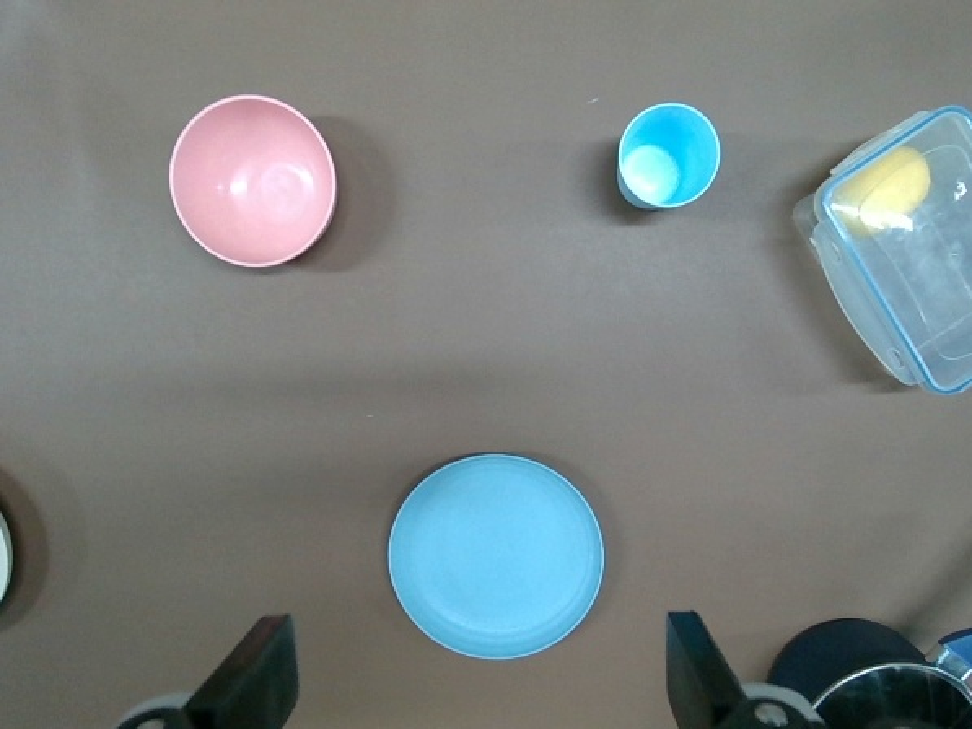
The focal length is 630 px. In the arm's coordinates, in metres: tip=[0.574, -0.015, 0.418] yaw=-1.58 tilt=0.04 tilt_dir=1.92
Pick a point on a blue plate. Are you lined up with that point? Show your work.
Blue plate: pixel (497, 545)
Where the gripper would land: (525, 398)
Offset right in the image ~ -0.029 m
Offset up in the image ~ -0.141 m
Image right, in the arm's axes = (cos(yaw), sin(yaw)) = (cos(-1.58), sin(-1.58)) = (-0.009, -1.000)
Image up, in the arm's axes = (-sin(yaw), cos(yaw)) = (1.000, -0.009)
Move = offset right * image right + offset up * image up = -0.029 * (-0.009, -1.000) + (-0.141) * (1.000, -0.009) = (-0.141, 0.030) m
Goal = tip + move = (0.574, -0.015) + (-0.141, 0.030) = (0.433, 0.015) m
Length of the move = sqrt((-0.141)**2 + 0.030**2) = 0.144 m
Lined up (within 0.02 m)? 0.144 >= 0.02, so no
